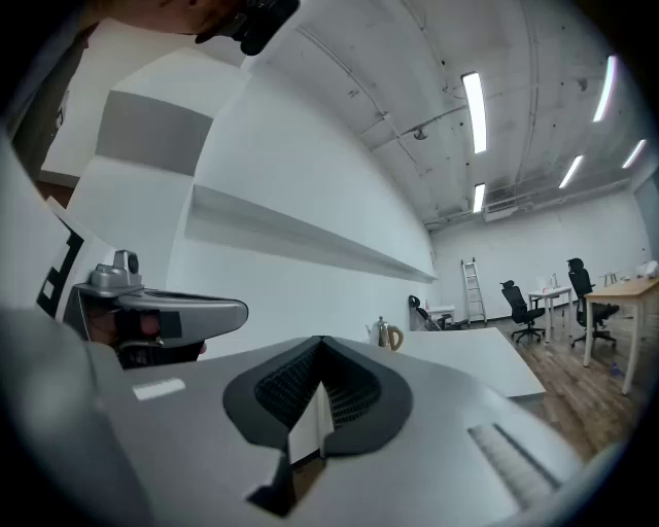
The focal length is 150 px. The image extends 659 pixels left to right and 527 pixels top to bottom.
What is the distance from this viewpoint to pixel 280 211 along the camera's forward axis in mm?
663

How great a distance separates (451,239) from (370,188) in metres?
4.351

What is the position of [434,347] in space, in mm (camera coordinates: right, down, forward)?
(688, 561, 825)

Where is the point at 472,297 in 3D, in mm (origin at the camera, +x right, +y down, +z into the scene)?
(4061, 1031, 3418)

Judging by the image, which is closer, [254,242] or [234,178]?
[234,178]

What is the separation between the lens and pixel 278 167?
0.709 meters

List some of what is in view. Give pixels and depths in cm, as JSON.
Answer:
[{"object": "kettle", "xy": [386, 335], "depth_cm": 81.0}]

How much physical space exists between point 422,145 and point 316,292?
2806 millimetres

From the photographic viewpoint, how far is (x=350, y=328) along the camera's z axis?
1085 millimetres

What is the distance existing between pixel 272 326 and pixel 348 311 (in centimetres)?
59.5

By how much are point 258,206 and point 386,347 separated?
37.98 inches

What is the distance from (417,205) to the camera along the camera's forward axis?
3335 mm

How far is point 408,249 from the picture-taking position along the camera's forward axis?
6.698 ft

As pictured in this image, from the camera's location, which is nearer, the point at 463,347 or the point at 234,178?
the point at 234,178

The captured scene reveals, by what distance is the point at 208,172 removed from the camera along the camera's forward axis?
46.0 centimetres

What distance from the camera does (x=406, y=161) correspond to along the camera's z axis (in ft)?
7.139

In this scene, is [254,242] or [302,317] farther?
[302,317]

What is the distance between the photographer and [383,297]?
5.100 feet
